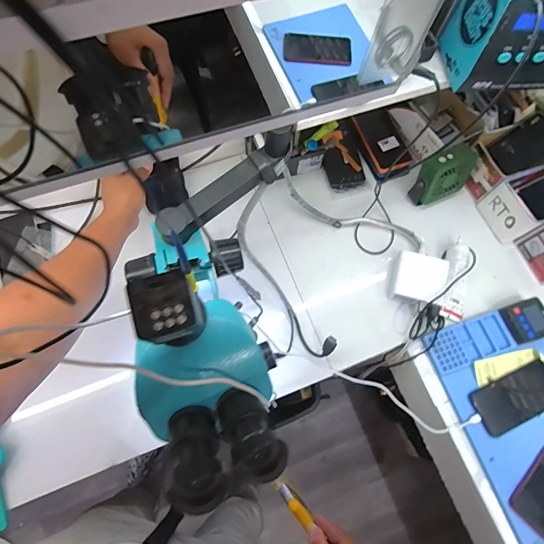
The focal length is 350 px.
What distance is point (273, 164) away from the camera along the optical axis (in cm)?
44.3

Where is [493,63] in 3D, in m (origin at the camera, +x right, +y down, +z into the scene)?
(0.255, -0.240, 0.402)

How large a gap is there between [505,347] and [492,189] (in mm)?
291

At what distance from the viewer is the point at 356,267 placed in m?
0.67

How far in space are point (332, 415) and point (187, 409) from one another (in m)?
1.08

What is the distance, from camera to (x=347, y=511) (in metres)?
1.18

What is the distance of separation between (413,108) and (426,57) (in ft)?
0.85

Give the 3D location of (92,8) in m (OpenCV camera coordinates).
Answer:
(-0.068, -0.100, 0.133)

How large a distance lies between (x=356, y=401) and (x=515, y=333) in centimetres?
82.5

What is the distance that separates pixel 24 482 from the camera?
20.51 inches

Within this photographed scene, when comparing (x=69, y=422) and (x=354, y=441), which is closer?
(x=69, y=422)

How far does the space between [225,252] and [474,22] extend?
0.39m

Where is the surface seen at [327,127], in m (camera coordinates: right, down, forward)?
(0.102, -0.268, 0.647)

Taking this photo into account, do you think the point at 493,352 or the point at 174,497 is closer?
the point at 174,497

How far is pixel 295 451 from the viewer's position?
4.007ft

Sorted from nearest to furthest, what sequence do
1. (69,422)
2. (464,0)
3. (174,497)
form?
(174,497)
(464,0)
(69,422)

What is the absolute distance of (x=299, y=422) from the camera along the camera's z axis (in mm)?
1257

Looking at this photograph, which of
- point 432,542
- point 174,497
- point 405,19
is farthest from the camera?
point 432,542

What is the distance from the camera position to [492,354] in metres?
0.60

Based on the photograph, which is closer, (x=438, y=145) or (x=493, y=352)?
(x=493, y=352)

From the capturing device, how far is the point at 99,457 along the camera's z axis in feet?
1.79

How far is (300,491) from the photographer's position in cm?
117.3

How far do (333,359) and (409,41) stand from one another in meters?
0.49
